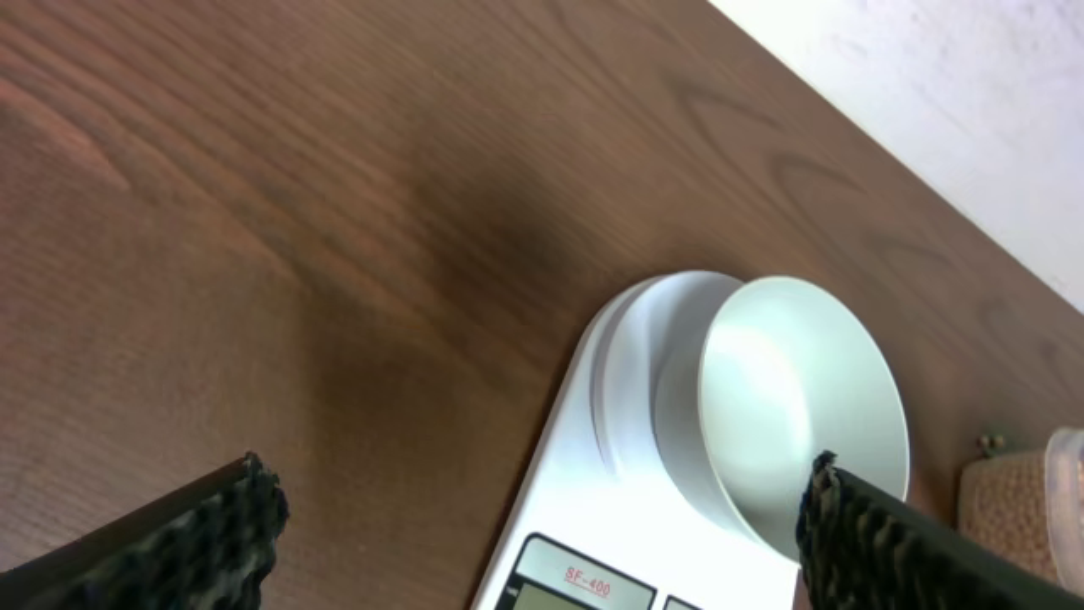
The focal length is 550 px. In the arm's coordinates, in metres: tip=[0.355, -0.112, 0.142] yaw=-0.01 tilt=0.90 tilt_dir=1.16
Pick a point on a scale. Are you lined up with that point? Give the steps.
Scale: at (607, 544)
Going straight down, the gripper lands at: (377, 502)
Error right in the picture ≈ 0.095 m
Error up in the picture ≈ -0.016 m
Picture right, in the arm's axes = (cos(yaw), sin(yaw)) = (cos(-0.01), sin(-0.01)) = (1.000, -0.010)
Picture up, in the arm's axes = (-sin(yaw), cos(yaw)) = (0.010, 1.000)
Move = error right × picture right + error up × picture up = 0.095 × (1.000, -0.010) + (-0.016) × (0.010, 1.000) = (0.095, -0.017) m
Goal = tip + move = (0.355, -0.112) + (0.095, -0.017) = (0.450, -0.129) m
Length of the move = √(0.095² + (-0.017)²) = 0.097 m
Lined up (within 0.02 m)? 0.097 ≥ 0.02, so no
